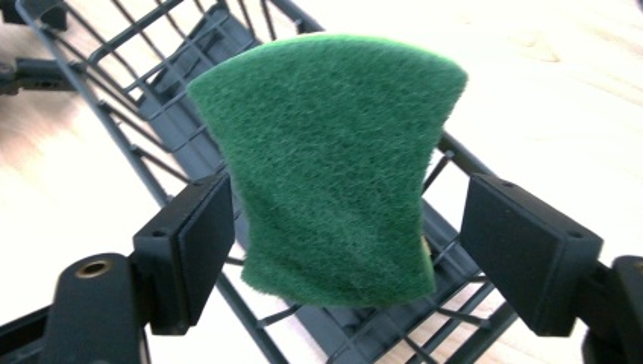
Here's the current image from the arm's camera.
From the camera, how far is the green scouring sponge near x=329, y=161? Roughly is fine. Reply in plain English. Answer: Along the camera's viewing axis, the green scouring sponge near x=329, y=161 is 98 millimetres out.
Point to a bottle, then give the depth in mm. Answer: This image doesn't seem to have a bottle in it.
